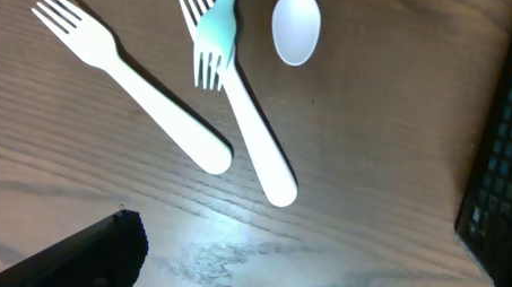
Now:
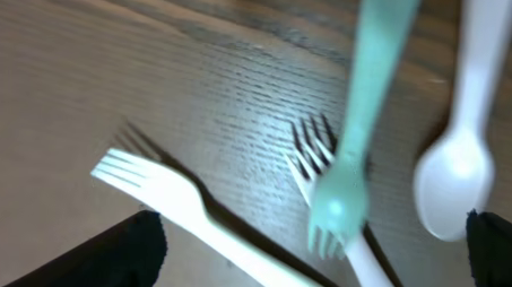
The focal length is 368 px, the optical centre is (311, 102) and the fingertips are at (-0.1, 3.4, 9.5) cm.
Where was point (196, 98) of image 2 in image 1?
out of view
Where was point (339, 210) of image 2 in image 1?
[215, 35]
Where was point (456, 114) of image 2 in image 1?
out of view
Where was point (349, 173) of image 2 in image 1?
[222, 7]
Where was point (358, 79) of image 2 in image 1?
out of view
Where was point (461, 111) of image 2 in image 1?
out of view
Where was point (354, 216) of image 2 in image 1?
[227, 39]
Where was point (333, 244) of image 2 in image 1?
[213, 73]
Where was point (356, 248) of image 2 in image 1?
[229, 75]
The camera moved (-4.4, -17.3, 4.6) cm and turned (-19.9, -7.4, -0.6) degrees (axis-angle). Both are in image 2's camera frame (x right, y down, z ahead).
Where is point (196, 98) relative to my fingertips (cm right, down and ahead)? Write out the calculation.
Match in image 1: out of view, so can't triangulate
Depth ≈ 17.1 cm
Right of the camera = (x - centre x) · depth / focal length = (196 - 311) · 17.1 / 368 = -5.3 cm
Down from the camera = (y - centre y) · depth / focal length = (98 - 102) · 17.1 / 368 = -0.2 cm
Offset = (right, down, depth) - fingertips = (-5.3, -0.2, 17.1) - (-0.1, 3.4, 9.5) = (-5.2, -3.6, 7.6) cm
Between the fingers? no
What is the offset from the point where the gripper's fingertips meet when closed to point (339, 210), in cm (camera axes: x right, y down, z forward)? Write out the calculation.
Match in image 1: (215, 35)
Lens distortion: small
Without the rotation = (215, 35) rotated by (19.9, 7.4, 0.6) degrees = (257, -109)
Parallax in y = -109 - 210 = -319 px
Pixels from centre = -109 - 102 = -211 px
Depth = (focal length · move down - pixels from centre · move ahead) / parallax = (368 · (-17.3) - (-211) · 4.6) / (-319) = (-6366.4 - (-970.6)) / (-319) = -5395.8 / (-319) = 16.9 cm
Right of the camera = (x - centre x) · depth / focal length = (339 - 311) · 16.9 / 368 = 1.3 cm
Down from the camera = (y - centre y) · depth / focal length = (210 - 102) · 16.9 / 368 = 5.0 cm
Offset = (right, down, depth) - fingertips = (1.3, 5.0, 16.9) - (-0.1, 3.4, 9.5) = (1.4, 1.6, 7.4) cm
Between the fingers? no
